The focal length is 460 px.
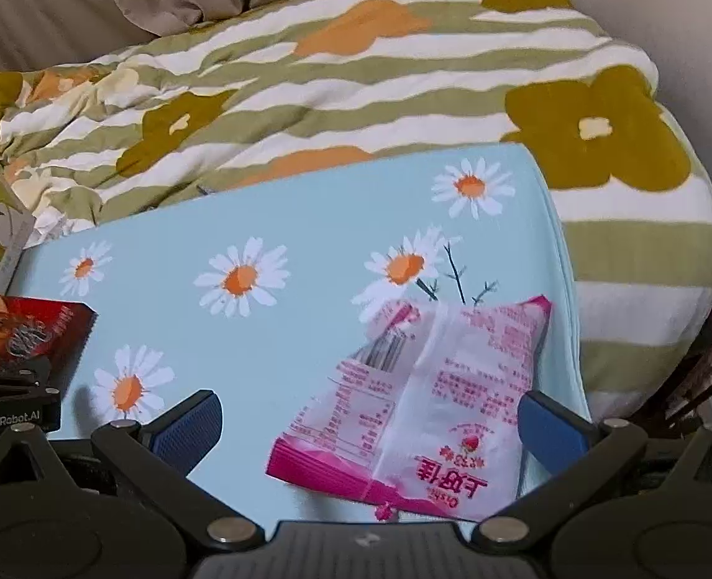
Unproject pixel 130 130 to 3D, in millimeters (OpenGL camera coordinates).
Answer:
(-455, 320, -816)

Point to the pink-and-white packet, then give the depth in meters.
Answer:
[422,395], 0.176 meters

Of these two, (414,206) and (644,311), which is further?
(644,311)

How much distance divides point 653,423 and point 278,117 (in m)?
0.894

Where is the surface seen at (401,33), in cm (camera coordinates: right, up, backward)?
(8.3, 48.3, -77.7)

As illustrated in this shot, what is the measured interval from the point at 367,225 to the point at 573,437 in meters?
0.200

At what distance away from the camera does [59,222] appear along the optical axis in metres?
0.630

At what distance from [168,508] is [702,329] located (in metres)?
0.808

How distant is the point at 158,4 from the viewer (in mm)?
1035

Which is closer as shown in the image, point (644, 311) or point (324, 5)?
point (644, 311)

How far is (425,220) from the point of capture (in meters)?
0.270

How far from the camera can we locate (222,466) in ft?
0.675

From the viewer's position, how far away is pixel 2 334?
0.678 feet

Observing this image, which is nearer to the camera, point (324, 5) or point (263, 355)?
point (263, 355)

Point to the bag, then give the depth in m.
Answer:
(5,333), 0.209 m

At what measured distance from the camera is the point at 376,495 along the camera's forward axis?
17.3cm

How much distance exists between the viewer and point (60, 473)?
64 mm

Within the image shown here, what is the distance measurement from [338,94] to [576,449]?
0.715 metres

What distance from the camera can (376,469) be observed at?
0.575 feet
